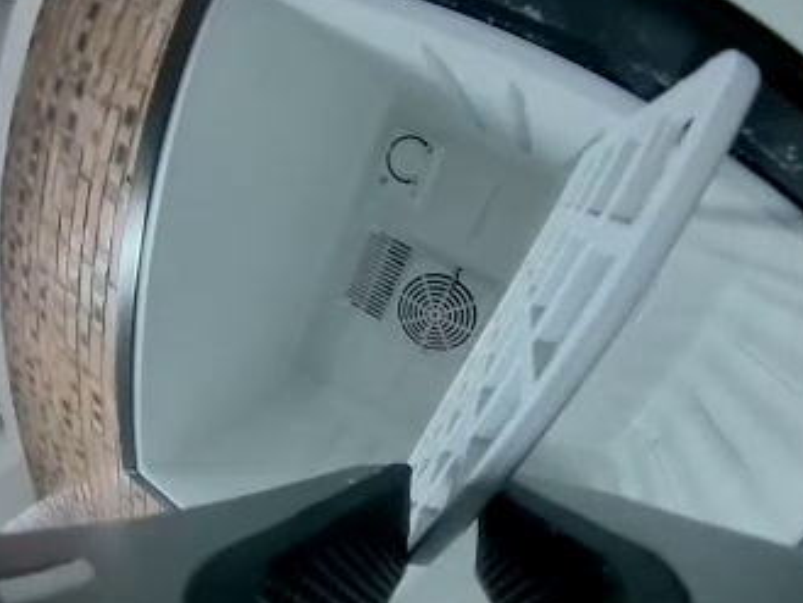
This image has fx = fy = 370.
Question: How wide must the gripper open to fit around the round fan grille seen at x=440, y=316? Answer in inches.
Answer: 3.2 in

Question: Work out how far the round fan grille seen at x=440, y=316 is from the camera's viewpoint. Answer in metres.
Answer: 0.359 m

